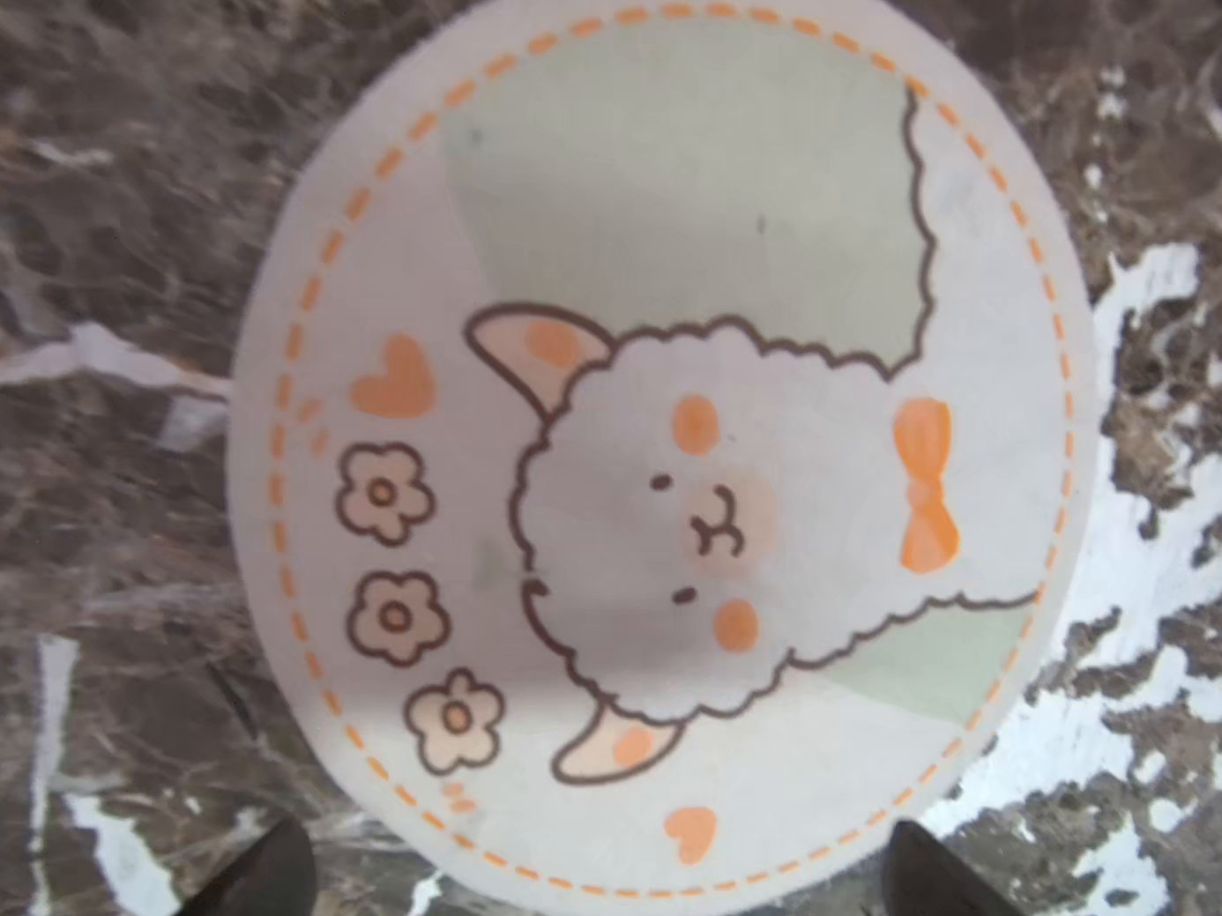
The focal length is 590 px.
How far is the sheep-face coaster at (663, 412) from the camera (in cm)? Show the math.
True span ≈ 17.6 cm
Edges: (229, 454), (1092, 454)
Span in pixels = 1092 - 229 = 863 px
Depth = focal length · true span / span in pixels = 590 · 17.6 / 863 = 12.0 cm
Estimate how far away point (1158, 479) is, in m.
0.139
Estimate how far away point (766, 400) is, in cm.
11.6
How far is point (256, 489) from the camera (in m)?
0.102
